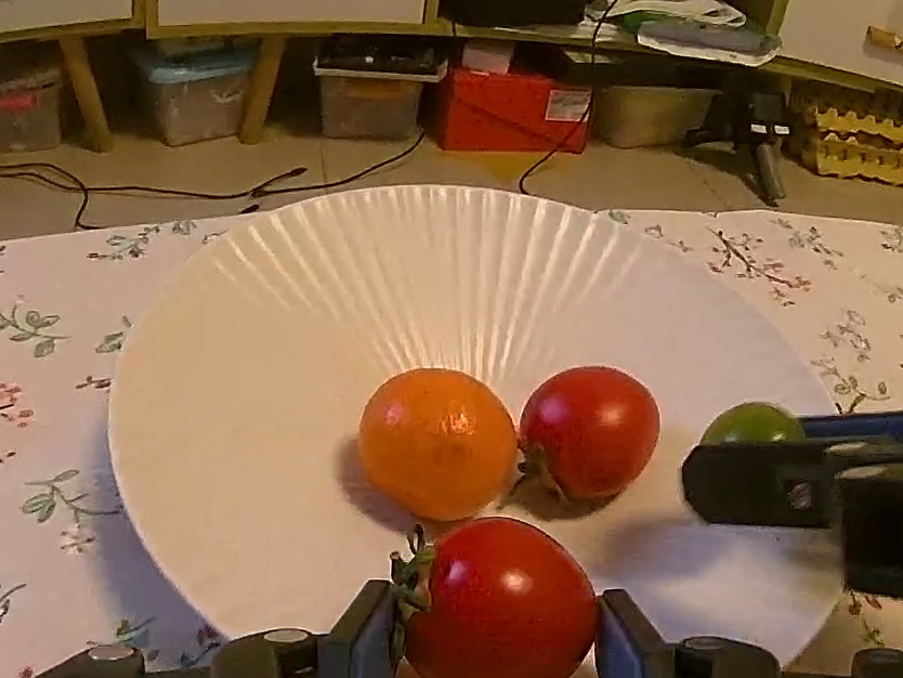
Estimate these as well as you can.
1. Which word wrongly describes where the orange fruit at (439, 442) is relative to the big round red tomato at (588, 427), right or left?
Right
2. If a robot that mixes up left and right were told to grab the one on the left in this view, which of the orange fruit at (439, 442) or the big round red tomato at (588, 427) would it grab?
The big round red tomato
